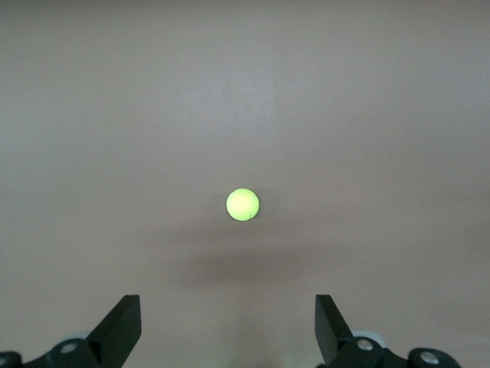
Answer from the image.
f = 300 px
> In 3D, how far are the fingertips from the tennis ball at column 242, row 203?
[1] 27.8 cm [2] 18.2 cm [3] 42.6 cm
3
